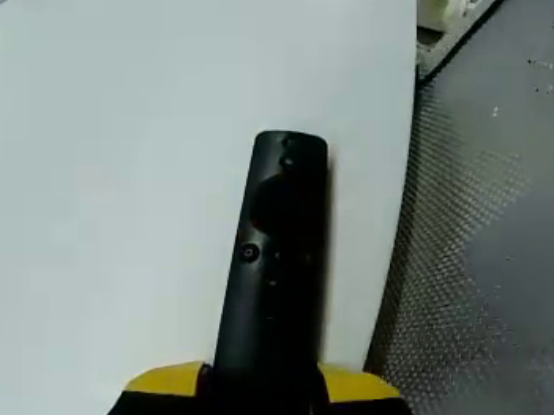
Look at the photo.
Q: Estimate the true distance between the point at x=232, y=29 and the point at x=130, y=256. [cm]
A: 19.5
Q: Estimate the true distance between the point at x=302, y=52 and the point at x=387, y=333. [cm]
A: 19.3
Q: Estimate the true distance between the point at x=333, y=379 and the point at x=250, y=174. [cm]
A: 8.6
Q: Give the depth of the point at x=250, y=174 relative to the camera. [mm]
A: 138
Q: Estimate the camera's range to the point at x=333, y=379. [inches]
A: 3.8
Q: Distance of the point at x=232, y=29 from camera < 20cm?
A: nope
